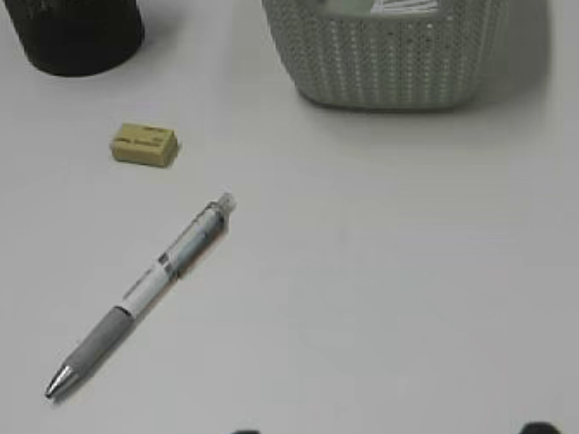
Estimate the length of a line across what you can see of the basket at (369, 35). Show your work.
Actual span ≈ 13.4 cm
Opposite edges: (269, 23), (505, 23)
Apparent span = 505 - 269 = 236 px
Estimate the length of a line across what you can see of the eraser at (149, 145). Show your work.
Actual span ≈ 3.7 cm
Opposite edges: (112, 139), (176, 150)
Apparent span = √((176 - 112)² + (150 - 139)²) = 65 px
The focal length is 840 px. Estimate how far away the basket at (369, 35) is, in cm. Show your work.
Depth = focal length × actual span / apparent span = 840 × 13.4 / 236 = 47.7 cm
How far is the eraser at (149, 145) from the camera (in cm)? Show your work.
Depth = focal length × actual span / apparent span = 840 × 3.7 / 65 = 47.8 cm
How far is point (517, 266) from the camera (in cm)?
44.2
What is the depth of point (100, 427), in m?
0.387
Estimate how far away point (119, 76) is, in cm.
54.5
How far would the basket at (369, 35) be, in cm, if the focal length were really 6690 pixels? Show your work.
Depth = focal length × actual span / apparent span = 6690 × 13.4 / 236 = 379.9 cm
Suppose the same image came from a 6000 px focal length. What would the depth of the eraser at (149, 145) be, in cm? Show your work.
Depth = focal length × actual span / apparent span = 6000 × 3.7 / 65 = 341.5 cm
